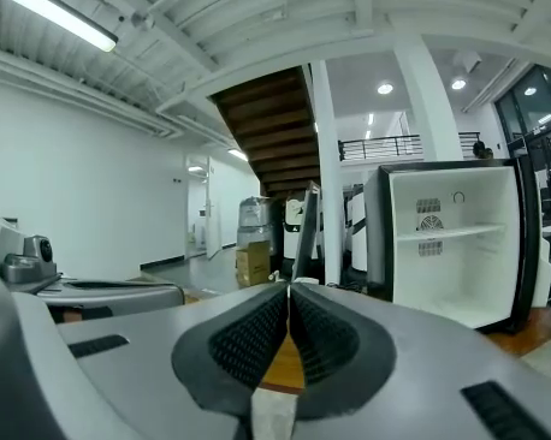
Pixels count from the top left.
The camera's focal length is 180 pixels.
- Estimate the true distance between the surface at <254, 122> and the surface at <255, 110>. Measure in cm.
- about 32.7 cm
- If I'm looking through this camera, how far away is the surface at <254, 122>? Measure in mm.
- about 3171 mm
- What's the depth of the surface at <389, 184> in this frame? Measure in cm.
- about 51.5 cm
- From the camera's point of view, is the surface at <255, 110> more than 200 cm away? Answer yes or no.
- yes
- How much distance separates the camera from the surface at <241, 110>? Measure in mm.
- about 2939 mm
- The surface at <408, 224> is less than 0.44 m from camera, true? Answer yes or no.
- no
